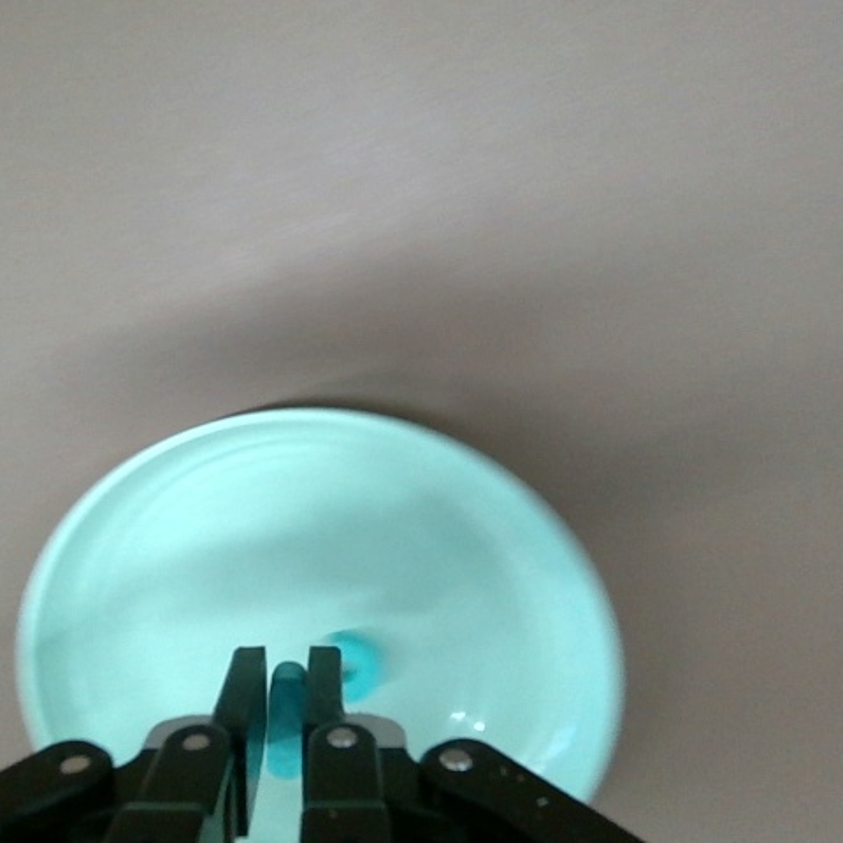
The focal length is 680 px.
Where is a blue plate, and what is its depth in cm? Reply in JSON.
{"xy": [285, 531], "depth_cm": 22.8}
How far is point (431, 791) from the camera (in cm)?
10.6
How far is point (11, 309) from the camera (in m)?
0.22
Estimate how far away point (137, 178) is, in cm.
21.2
